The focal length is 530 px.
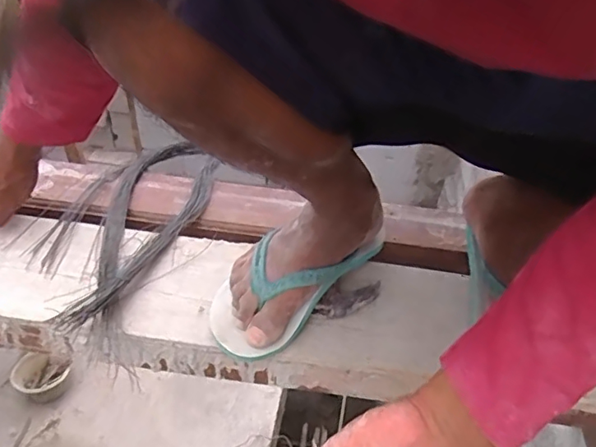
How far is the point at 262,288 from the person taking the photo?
55.3cm

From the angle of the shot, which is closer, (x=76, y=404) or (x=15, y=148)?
(x=15, y=148)

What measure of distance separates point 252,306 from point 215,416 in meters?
2.361

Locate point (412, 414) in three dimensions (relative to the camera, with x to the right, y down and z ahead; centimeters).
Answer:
(7.3, 12.2, 33.7)

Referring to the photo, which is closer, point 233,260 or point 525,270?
point 525,270

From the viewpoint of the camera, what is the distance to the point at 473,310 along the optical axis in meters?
0.602

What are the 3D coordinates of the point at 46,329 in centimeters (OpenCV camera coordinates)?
(-26.7, 11.2, 57.3)

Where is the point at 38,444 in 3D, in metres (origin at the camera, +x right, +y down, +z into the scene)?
(-1.164, 0.990, 2.423)

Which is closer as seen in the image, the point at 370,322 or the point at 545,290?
the point at 545,290

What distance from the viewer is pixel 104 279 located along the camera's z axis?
1.950 feet

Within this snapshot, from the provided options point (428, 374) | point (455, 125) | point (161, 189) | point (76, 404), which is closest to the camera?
point (455, 125)

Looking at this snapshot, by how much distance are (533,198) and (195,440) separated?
2392 millimetres

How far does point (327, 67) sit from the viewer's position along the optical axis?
315 millimetres

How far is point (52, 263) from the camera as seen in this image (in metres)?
0.624

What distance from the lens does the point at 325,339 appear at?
1.878 feet

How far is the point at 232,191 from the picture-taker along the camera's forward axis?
0.781 meters

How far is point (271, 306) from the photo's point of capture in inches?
21.41

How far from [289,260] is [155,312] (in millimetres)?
160

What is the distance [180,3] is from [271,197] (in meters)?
0.555

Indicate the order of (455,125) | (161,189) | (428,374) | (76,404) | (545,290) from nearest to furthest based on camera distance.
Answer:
1. (545,290)
2. (455,125)
3. (428,374)
4. (161,189)
5. (76,404)

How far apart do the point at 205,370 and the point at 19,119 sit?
1.056 feet

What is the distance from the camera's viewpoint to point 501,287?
1.813ft
